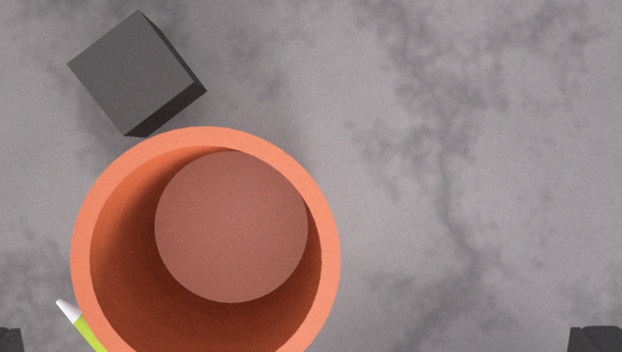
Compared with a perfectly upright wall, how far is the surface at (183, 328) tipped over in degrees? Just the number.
2
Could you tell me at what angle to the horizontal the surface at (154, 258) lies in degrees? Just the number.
87
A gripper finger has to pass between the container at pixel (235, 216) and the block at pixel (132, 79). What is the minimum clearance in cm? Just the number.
1
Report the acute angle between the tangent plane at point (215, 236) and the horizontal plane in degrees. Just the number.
0
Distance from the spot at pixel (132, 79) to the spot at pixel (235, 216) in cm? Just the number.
6
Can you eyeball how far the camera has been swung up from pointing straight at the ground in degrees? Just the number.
4
